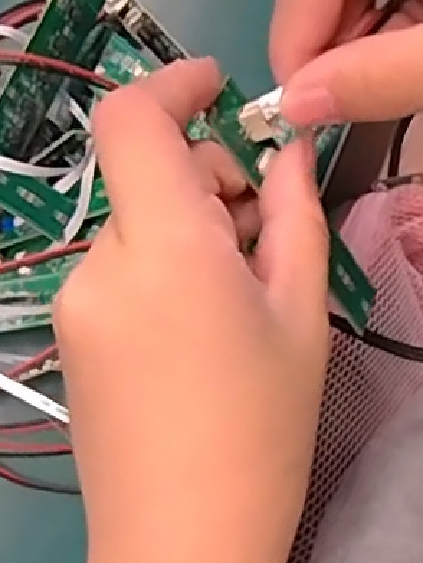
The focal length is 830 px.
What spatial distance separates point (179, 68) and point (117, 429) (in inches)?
3.24

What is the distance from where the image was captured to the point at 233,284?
172 millimetres

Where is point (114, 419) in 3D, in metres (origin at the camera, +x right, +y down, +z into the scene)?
(-0.021, 0.030, 0.181)

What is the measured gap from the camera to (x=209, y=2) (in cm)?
34.7

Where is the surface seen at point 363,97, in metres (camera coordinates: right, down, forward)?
(0.034, -0.042, 0.195)

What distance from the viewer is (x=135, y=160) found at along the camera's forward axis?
17.1 cm

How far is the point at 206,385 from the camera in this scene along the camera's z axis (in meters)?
0.170

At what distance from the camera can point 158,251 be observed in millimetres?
168

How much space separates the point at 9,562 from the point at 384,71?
0.227 m

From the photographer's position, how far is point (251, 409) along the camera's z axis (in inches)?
6.86

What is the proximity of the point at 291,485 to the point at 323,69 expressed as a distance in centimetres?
9.6

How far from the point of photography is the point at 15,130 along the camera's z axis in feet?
0.931

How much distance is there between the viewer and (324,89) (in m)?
0.200

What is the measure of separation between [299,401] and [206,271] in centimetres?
3.6

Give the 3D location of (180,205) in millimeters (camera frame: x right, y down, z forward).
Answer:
(-6, -15, 170)

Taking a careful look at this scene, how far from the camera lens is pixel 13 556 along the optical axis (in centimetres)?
31.1
